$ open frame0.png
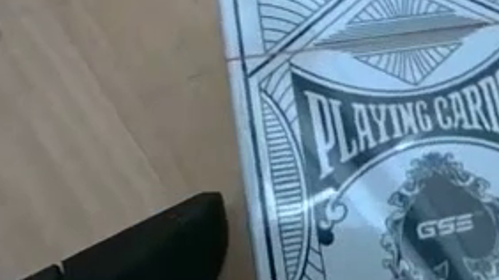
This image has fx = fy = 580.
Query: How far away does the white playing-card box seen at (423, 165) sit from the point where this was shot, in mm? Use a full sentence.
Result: The camera sees the white playing-card box seen at (423, 165) at a depth of 91 mm.
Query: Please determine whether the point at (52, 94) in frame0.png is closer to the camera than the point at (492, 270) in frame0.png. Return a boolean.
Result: false
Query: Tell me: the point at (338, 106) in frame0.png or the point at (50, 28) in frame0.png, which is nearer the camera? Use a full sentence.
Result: Of the two, the point at (338, 106) in frame0.png and the point at (50, 28) in frame0.png, the one nearest the camera is the point at (338, 106) in frame0.png.
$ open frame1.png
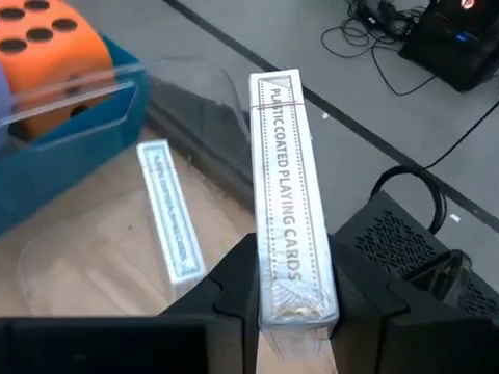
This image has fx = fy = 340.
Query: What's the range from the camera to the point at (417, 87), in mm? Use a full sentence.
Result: The distance between the lens and the point at (417, 87) is 1976 mm.
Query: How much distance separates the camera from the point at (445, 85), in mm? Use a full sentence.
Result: The point at (445, 85) sits 2046 mm from the camera.
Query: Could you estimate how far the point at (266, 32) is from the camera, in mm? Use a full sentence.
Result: The range from the camera to the point at (266, 32) is 2016 mm.
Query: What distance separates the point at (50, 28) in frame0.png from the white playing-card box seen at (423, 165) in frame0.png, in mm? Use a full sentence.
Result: The real-world distance between the point at (50, 28) in frame0.png and the white playing-card box seen at (423, 165) in frame0.png is approximately 78 mm.
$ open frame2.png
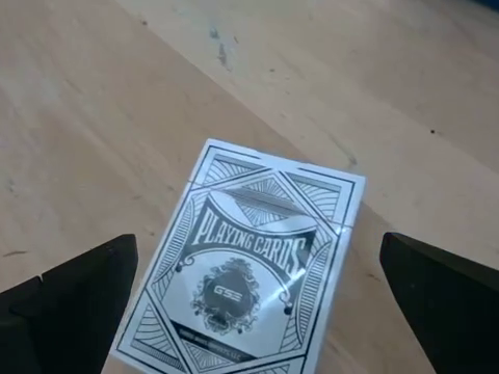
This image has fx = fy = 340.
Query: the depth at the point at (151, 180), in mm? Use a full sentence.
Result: Looking through the camera, the point at (151, 180) is about 159 mm away.
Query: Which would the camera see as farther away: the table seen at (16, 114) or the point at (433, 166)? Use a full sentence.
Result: From the camera's viewpoint, the farther of the table seen at (16, 114) and the point at (433, 166) is the table seen at (16, 114).
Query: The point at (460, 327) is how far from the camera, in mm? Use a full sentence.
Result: The point at (460, 327) is at a depth of 77 mm.
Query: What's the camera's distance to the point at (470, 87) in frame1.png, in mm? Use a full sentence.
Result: The distance between the lens and the point at (470, 87) in frame1.png is 2055 mm.
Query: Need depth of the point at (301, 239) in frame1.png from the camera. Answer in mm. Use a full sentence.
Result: Measured from the camera, the point at (301, 239) in frame1.png is 85 mm away.
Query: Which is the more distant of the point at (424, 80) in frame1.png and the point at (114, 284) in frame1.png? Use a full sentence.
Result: Of the point at (424, 80) in frame1.png and the point at (114, 284) in frame1.png, the one farther from the camera is the point at (424, 80) in frame1.png.
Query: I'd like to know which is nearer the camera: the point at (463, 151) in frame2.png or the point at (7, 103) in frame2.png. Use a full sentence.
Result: Out of the point at (463, 151) in frame2.png and the point at (7, 103) in frame2.png, closest to the camera is the point at (463, 151) in frame2.png.
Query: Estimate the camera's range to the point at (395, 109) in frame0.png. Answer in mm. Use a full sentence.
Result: Seen from the camera, the point at (395, 109) in frame0.png lies at a depth of 94 mm.
